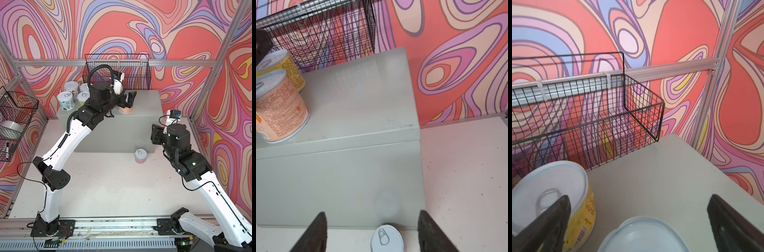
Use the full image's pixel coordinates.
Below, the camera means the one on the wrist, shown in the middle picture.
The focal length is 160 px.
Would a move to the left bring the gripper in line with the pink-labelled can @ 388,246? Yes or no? No
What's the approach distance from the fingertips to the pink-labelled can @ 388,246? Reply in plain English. Roughly 14.5 centimeters.
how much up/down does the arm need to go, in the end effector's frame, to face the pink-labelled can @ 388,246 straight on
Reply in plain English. I'd say 28.8 centimeters down.
